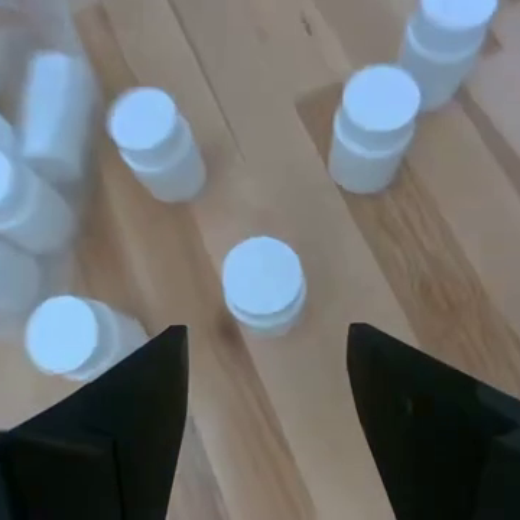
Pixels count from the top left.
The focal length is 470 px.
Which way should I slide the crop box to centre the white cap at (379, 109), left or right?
right
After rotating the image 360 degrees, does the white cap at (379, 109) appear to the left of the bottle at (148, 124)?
no
